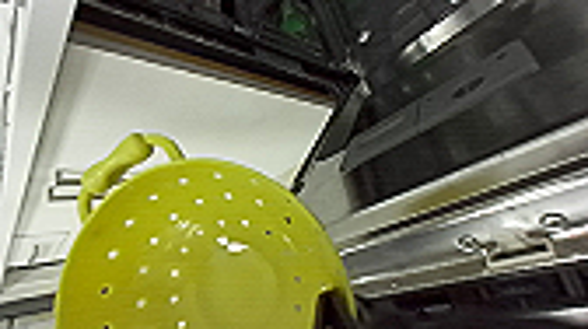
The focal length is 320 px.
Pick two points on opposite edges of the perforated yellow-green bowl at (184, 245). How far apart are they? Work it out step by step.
Physical size: about 12.4 cm
Edge pixels: (75, 245), (330, 245)
Size in pixels = 330 - 75 = 255 px
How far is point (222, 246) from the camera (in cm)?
18.8
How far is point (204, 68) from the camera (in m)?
0.530
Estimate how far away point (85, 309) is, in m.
0.156
